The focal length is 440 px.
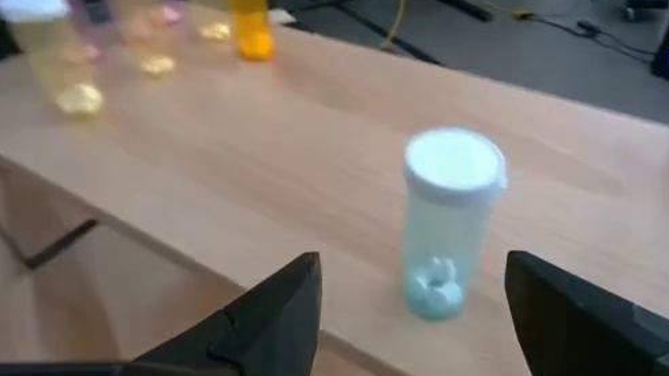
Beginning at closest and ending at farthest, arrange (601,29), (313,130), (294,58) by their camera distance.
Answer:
(313,130) < (294,58) < (601,29)

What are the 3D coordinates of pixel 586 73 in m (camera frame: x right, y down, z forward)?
(1.360, -0.621, 2.263)

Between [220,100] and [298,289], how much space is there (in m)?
0.201

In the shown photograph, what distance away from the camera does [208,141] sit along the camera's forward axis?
23.2cm

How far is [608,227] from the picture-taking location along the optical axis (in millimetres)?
172

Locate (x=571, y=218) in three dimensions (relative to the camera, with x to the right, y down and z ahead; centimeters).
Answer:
(10.0, 1.3, 17.8)

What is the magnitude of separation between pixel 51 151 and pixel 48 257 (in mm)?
183

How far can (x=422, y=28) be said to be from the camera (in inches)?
108.52

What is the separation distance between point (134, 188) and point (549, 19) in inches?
125.68

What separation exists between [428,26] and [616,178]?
2812 mm

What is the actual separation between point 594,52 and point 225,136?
282.4 centimetres

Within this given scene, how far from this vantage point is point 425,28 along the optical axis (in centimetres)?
275.5

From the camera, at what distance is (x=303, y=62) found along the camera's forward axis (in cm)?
29.3

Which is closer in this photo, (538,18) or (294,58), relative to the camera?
(294,58)

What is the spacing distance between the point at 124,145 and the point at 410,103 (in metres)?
0.151

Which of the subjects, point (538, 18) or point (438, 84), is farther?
point (538, 18)

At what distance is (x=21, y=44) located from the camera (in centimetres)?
22.8

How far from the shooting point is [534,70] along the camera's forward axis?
230.9 cm

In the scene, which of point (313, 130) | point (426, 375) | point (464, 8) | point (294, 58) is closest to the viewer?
point (426, 375)

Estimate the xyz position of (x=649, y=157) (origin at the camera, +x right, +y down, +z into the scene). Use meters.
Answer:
(0.155, -0.015, 0.203)

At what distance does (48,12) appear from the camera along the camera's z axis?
21.9cm

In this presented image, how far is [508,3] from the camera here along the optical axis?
3.022m

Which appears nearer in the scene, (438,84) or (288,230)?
(288,230)
